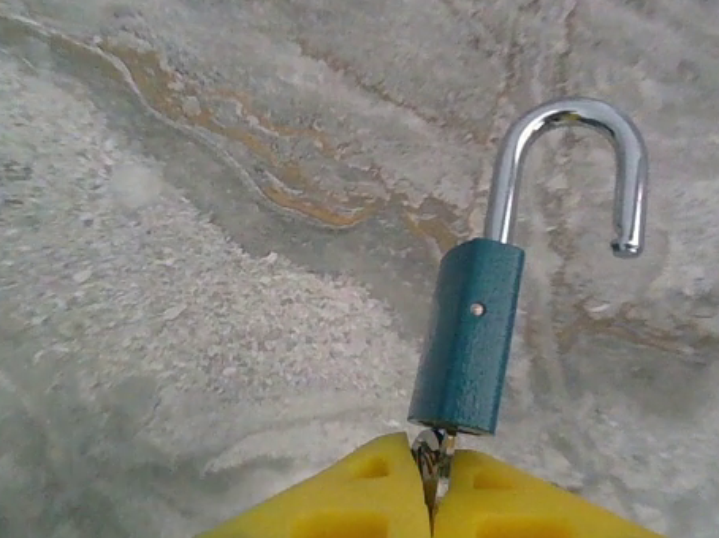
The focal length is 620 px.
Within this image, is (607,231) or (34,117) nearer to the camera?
(34,117)

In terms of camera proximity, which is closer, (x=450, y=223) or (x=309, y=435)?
(x=309, y=435)

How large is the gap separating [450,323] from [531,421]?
132 millimetres

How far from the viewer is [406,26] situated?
0.218 m

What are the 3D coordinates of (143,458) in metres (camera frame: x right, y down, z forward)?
(-0.050, 0.044, 0.153)

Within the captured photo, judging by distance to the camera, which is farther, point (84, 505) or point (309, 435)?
point (309, 435)

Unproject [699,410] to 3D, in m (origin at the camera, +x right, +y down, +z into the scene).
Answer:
(0.132, 0.055, 0.229)

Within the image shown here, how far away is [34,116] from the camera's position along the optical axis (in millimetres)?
162

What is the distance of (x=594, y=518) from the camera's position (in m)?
0.068

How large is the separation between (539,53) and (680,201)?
3.53 inches

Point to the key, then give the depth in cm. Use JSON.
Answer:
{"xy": [436, 461], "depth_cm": 8.4}

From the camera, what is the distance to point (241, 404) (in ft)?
0.539

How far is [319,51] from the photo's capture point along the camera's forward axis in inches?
7.90

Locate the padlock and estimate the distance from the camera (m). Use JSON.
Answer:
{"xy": [467, 336], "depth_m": 0.078}

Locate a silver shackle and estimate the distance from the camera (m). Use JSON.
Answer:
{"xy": [567, 147], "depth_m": 0.236}

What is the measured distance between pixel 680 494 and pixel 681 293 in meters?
0.078

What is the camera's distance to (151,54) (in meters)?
0.178

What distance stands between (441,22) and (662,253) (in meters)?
0.128

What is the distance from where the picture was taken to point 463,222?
20.7cm

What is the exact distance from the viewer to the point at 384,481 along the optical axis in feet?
0.259
